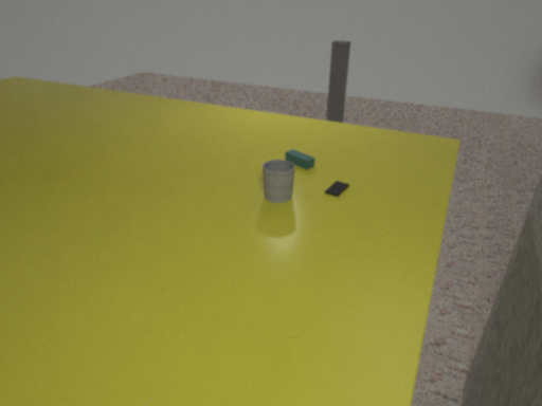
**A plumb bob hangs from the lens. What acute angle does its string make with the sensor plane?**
Approximately 29 deg

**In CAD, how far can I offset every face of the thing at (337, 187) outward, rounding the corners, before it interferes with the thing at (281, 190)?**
Approximately 65 mm

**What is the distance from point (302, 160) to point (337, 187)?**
Approximately 128 mm

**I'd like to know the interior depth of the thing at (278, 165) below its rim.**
Approximately 62 mm

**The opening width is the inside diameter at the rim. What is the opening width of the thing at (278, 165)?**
Approximately 56 mm

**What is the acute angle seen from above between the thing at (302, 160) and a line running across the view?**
Approximately 49 deg

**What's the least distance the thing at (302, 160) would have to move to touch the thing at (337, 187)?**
Approximately 88 mm

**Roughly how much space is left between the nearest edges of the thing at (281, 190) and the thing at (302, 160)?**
Approximately 113 mm

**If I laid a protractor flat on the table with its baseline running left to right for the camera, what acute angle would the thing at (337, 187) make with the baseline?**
Approximately 57 deg

